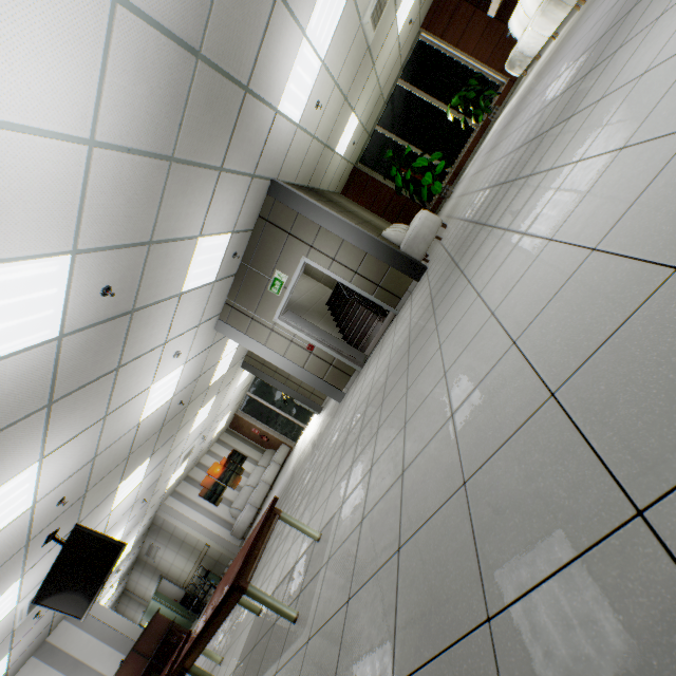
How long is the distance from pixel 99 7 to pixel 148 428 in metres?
6.86

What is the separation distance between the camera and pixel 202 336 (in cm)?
720

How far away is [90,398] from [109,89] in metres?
3.80

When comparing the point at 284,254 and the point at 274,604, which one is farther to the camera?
the point at 284,254

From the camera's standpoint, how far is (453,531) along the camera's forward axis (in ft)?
4.16

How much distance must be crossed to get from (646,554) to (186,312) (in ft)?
20.5

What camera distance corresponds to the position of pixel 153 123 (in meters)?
3.21

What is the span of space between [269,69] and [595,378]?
522 cm

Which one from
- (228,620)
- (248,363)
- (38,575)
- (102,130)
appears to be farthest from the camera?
(248,363)

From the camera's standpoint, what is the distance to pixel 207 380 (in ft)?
30.5

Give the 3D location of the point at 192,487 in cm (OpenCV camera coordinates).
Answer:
(-577, 594, 1343)

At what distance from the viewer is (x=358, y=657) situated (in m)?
1.40

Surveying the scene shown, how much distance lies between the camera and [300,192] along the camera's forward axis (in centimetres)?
644

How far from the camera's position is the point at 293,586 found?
293 cm

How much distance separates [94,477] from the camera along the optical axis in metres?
6.10

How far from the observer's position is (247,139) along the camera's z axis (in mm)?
4801

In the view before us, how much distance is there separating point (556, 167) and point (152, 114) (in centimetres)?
349

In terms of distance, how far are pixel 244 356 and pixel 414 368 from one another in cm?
956

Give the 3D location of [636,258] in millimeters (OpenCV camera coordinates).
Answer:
(1017, -272, 1152)

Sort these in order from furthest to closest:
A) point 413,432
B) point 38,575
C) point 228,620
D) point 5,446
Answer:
point 38,575 > point 228,620 > point 5,446 > point 413,432

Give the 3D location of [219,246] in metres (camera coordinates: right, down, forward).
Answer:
(-2.01, -1.55, 5.73)

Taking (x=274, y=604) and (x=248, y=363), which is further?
(x=248, y=363)

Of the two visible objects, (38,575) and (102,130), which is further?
(38,575)
